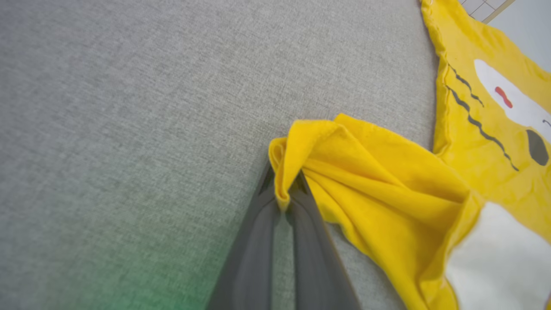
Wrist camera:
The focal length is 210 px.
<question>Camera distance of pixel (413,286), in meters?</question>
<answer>approximately 0.090 m</answer>
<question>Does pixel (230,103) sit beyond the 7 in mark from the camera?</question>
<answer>no</answer>
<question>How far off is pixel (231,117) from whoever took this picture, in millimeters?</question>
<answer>approximately 101 mm</answer>
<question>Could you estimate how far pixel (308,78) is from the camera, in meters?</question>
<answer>approximately 0.122 m</answer>
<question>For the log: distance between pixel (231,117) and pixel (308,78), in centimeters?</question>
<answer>approximately 5.2 cm</answer>
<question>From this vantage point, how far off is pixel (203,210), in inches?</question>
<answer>approximately 3.3 in</answer>
